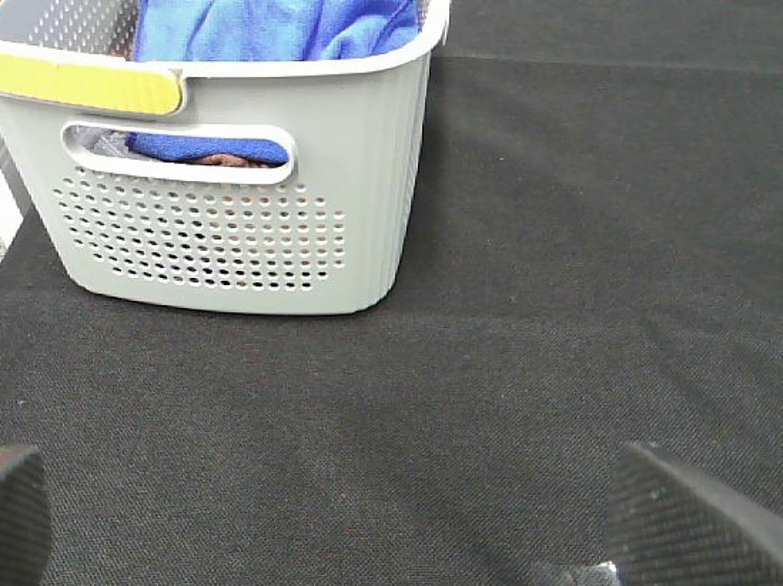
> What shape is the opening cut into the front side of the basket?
A long, rounded slot
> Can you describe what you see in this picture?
A pale grey plastic basket with a yellow handle holds blue and other cloths on a black fabric surface, with dark gripper fingers at the bottom edges.
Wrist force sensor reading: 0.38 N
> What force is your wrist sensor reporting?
0.38 N
> fingertips—the yellow strip at pixel (64, 74) distance (cm)? Format: JSON
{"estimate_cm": 27.8}
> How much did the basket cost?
I can't tell from the photo.
